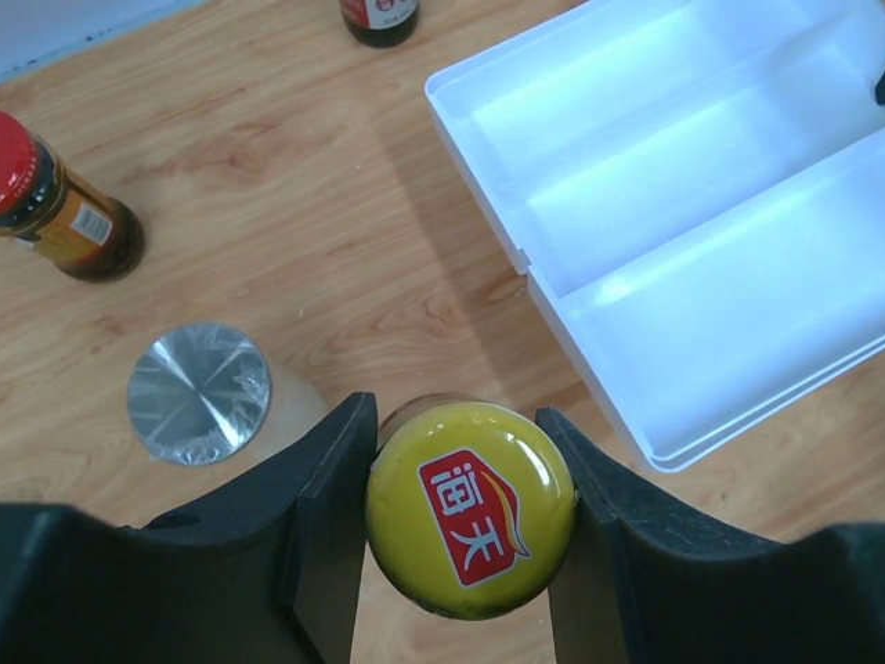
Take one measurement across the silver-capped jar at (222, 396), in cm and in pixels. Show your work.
Real size: about 6.4 cm
Opposite edges: (173, 462), (258, 350)
Size in pixels = sqrt((258 - 173)^2 + (462 - 350)^2) = 141 px
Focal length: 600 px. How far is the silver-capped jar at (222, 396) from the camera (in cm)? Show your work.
Distance = focal length * real size / size in pixels = 600 * 6.4 / 141 = 27.2 cm
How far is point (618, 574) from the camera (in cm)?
6.8
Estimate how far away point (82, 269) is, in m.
0.42
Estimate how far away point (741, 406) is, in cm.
33.4
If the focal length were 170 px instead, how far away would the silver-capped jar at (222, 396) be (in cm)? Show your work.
Distance = focal length * real size / size in pixels = 170 * 6.4 / 141 = 7.7 cm
